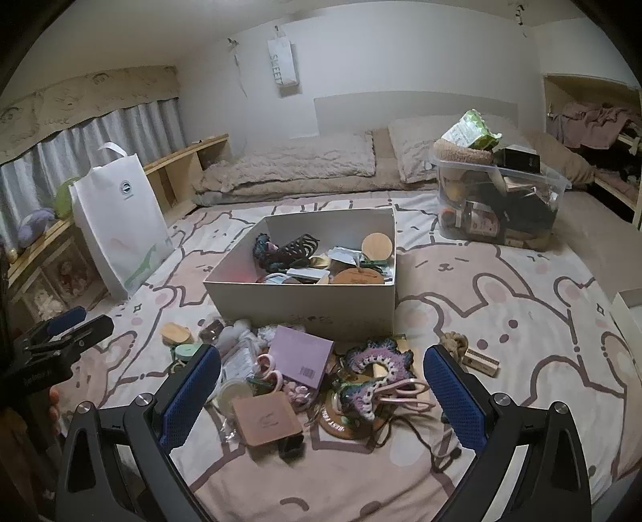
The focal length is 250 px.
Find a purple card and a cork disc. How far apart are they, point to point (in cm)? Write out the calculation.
Purple card: at (299, 354), depth ≈ 31.5 cm
Cork disc: at (377, 245), depth ≈ 51.5 cm
Offset in the image plane ≈ 22.3 cm
Depth offset = 51.5 − 31.5 = 20.0 cm
Distance = √(offset in the image plane² + depth offset²) = √(22.3² + 20.0²) = 30.0 cm
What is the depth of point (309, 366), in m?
0.301
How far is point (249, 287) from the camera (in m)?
0.352
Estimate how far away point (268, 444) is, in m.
0.253
